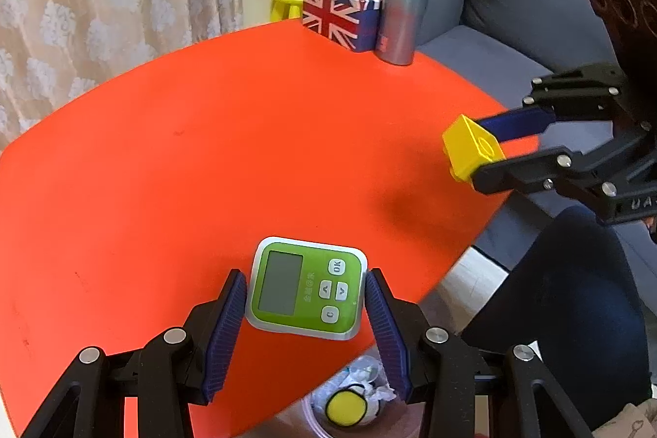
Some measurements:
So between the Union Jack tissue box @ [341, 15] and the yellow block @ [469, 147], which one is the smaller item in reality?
the yellow block
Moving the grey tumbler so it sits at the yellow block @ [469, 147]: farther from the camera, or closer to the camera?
closer
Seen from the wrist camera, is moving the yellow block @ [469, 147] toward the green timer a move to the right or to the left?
left
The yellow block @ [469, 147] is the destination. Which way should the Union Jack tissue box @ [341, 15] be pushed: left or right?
right
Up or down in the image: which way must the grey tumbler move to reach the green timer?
down
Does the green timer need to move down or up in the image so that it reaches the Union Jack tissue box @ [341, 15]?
up
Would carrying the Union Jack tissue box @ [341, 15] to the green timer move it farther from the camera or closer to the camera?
closer
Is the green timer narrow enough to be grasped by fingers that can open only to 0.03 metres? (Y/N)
N
